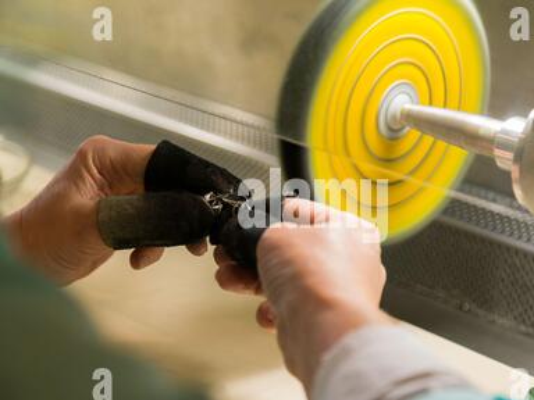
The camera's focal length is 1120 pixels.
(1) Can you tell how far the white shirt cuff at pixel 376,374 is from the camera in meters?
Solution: 0.721 meters
